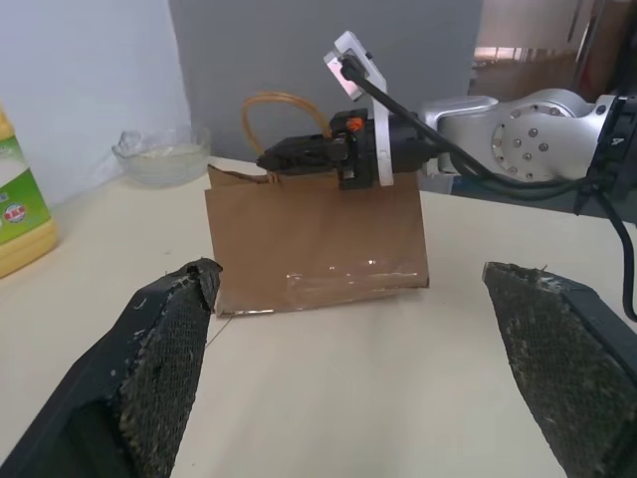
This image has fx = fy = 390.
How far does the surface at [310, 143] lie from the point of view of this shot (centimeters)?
28.5 cm
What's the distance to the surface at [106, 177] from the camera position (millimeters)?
671 mm
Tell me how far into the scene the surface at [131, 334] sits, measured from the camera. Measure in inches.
2.6 in
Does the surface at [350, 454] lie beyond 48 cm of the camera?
no
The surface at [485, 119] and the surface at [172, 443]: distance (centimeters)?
25.7 cm
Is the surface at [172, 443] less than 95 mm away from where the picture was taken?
yes
